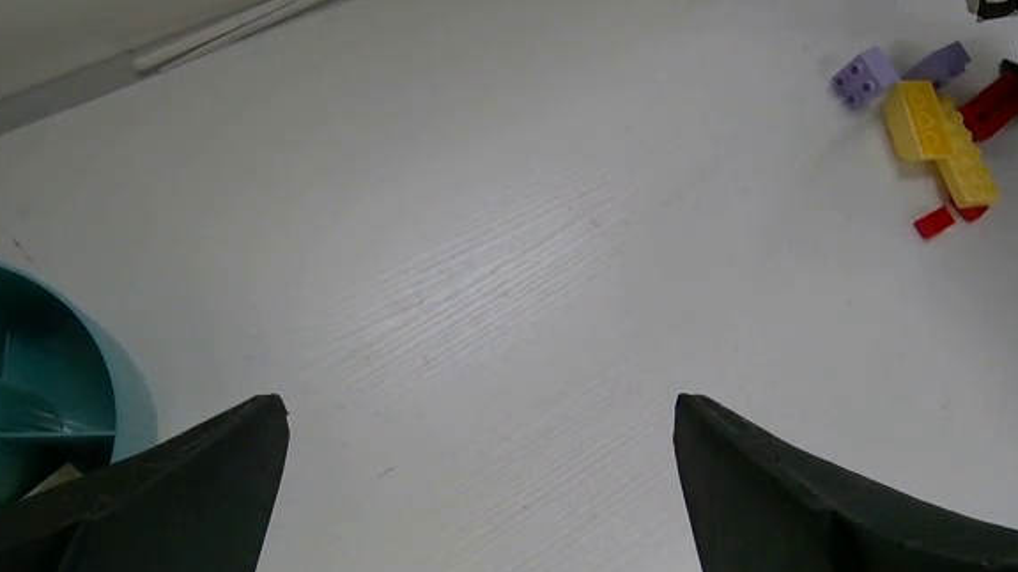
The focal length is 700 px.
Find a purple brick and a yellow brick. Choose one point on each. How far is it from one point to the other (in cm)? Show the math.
Purple brick: at (870, 75), depth ≈ 49.8 cm
Yellow brick: at (912, 110), depth ≈ 50.8 cm
Difference in the image plane ≈ 4.3 cm
Depth difference = 50.8 - 49.8 = 1.0 cm
Total distance = sqrt(difference in the image plane^2 + depth difference^2) = sqrt(4.3^2 + 1.0^2) = 4.4 cm
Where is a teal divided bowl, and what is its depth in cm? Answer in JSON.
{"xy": [34, 390], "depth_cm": 33.6}
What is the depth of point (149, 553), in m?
0.09
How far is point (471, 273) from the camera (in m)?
0.42
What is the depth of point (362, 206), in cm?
41.9
